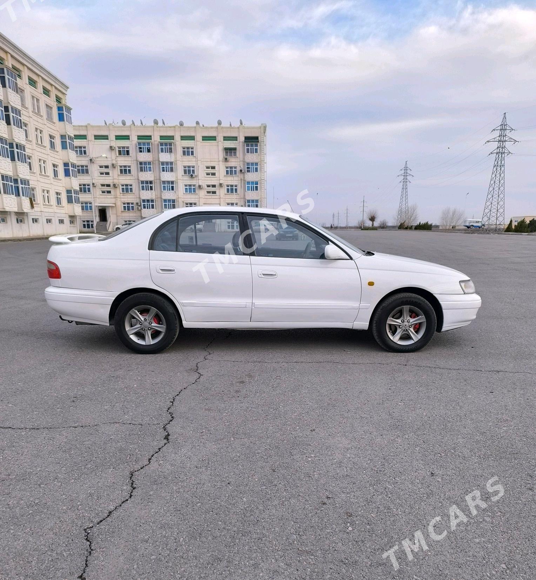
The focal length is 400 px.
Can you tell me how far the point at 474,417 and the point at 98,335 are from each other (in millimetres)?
4772

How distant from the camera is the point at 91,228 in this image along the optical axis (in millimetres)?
69125

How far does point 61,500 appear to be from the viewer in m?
2.29

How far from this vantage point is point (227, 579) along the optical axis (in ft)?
5.90

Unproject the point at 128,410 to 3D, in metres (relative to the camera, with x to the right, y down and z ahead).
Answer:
(-1.17, 1.01, 3.37)

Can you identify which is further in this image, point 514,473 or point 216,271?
point 216,271

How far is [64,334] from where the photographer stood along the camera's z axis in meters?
5.75

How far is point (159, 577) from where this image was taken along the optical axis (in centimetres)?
181

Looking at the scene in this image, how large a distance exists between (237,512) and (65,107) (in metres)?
55.3

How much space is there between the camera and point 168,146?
65688 millimetres

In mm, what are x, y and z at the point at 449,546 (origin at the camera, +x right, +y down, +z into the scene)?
(902, 1275, 2002)

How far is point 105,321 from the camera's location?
477cm

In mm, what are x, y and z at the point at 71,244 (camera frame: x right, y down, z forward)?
(-2372, -543, 4844)

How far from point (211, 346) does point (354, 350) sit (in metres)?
1.80

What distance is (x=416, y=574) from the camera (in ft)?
6.05

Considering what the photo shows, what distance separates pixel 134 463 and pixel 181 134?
69386mm

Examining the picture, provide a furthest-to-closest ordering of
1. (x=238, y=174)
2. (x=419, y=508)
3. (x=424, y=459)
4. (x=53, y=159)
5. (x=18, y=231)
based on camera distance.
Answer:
1. (x=238, y=174)
2. (x=53, y=159)
3. (x=18, y=231)
4. (x=424, y=459)
5. (x=419, y=508)

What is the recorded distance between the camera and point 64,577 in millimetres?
1799

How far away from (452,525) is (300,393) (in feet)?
5.78

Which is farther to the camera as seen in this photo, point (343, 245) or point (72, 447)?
point (343, 245)

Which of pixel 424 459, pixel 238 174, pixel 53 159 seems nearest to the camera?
pixel 424 459

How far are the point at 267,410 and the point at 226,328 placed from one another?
1.72 meters

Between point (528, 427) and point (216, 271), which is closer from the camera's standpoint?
point (528, 427)
